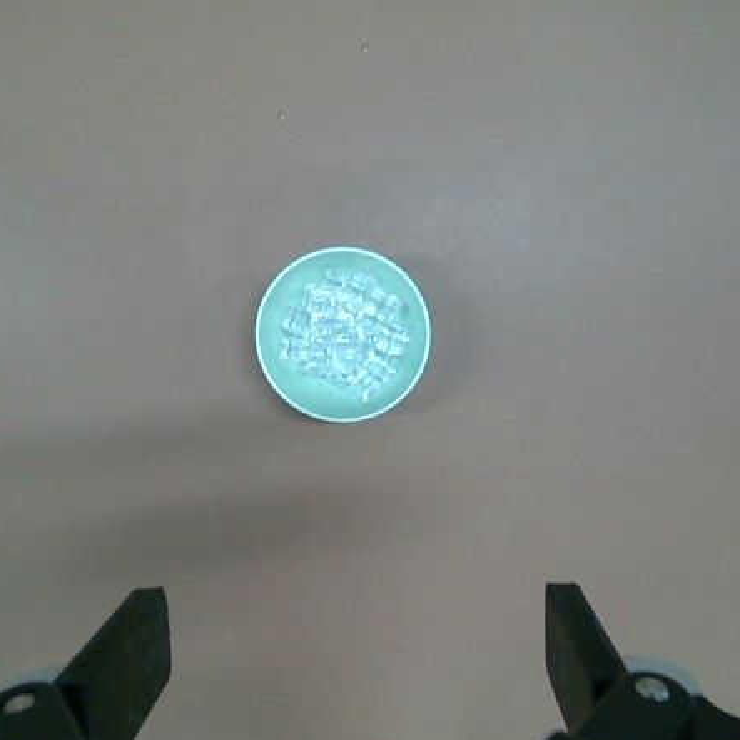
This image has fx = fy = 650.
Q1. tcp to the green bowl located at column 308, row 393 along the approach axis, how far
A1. approx. 35.9cm

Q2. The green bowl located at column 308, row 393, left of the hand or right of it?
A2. left

